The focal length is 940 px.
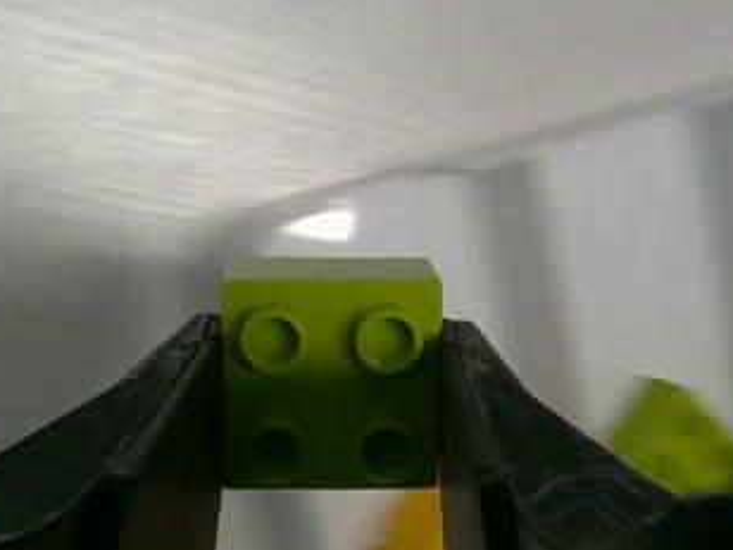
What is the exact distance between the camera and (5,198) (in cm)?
22.5

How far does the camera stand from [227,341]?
0.430 ft

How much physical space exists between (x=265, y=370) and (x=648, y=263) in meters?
0.196

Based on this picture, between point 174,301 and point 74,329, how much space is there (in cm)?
2.6

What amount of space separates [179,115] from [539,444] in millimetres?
170

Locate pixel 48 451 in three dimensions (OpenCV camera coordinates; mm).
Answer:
(-31, 17, 91)

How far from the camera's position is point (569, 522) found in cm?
7.1

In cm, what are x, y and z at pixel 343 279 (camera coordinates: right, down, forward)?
(-0.3, 0.1, 13.0)

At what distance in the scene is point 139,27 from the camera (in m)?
0.233

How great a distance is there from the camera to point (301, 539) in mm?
260

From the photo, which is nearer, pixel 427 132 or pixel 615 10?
pixel 427 132

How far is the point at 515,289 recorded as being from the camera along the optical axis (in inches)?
10.95

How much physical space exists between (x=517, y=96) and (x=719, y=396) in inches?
4.84

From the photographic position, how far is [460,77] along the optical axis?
10.51 inches

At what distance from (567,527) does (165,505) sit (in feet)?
0.148

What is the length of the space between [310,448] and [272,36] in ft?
0.473

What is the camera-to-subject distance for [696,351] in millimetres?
305

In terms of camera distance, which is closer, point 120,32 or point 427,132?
point 120,32

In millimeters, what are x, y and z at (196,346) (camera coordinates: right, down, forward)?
(-23, 10, 127)

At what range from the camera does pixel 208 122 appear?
9.52 inches

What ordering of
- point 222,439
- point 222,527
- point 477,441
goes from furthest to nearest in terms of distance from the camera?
point 222,527 > point 222,439 > point 477,441

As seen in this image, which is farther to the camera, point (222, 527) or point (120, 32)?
point (222, 527)

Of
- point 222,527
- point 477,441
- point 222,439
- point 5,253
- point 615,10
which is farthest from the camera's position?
point 615,10
